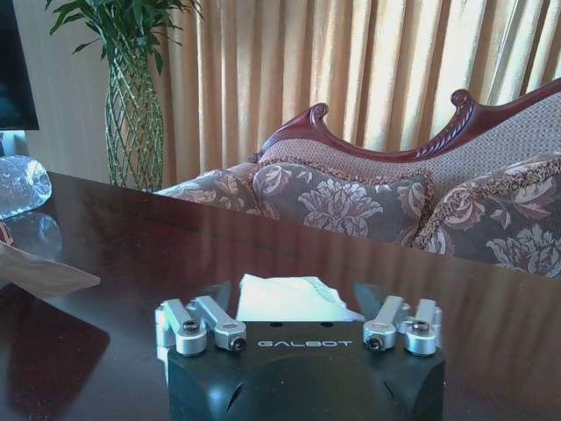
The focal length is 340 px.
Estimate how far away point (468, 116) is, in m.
1.309
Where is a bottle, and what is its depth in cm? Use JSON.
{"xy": [17, 184], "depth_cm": 37.1}
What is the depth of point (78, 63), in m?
2.344
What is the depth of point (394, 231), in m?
1.234
